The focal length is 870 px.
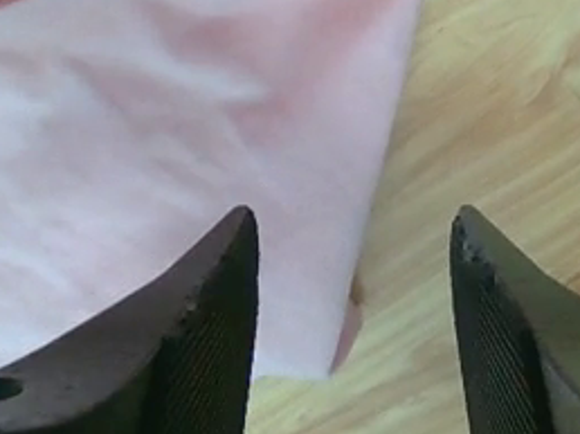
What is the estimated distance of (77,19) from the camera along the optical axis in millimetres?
236

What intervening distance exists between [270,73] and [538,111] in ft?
0.265

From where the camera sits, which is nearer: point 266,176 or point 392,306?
point 266,176

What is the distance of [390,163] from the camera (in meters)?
0.269

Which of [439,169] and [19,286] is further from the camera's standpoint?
[19,286]

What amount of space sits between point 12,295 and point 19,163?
5.8cm

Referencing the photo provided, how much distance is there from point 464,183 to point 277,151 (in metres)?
0.060

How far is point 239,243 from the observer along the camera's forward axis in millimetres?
136

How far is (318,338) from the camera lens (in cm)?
29.8

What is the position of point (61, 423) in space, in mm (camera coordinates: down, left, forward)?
(13, 15, 61)

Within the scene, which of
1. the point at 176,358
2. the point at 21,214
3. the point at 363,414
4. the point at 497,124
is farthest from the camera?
the point at 363,414

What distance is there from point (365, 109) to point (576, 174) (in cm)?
7.4

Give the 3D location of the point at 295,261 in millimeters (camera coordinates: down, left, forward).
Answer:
(14, -2, 288)

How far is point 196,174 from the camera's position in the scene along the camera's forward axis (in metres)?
0.271

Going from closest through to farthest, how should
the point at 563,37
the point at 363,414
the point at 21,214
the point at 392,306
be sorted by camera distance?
the point at 563,37, the point at 21,214, the point at 392,306, the point at 363,414

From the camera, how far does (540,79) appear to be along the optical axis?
0.248m

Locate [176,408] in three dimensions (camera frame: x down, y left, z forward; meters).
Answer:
(0.017, 0.010, 0.083)

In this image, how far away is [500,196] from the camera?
0.909ft

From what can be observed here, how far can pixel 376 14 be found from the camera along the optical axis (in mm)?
231

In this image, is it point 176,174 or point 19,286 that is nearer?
point 176,174

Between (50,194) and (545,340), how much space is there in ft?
0.701

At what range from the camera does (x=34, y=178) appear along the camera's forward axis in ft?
0.895

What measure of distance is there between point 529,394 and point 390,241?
0.214 metres
